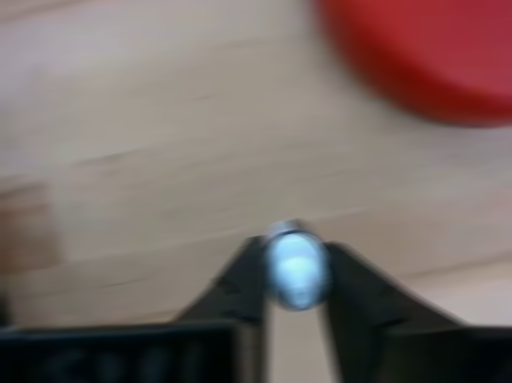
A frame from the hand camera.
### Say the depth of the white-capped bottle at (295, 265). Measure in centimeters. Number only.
8.6

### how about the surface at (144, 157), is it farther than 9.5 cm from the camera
Yes.

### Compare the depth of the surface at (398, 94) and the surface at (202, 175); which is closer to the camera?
surface at (398, 94)

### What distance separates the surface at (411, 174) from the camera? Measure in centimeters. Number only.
14.4

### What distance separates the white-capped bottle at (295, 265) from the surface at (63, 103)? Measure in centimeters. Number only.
13.8

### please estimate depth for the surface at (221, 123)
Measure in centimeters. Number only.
15.4

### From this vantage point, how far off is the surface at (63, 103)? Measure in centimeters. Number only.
16.2

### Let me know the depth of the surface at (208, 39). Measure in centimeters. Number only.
14.8

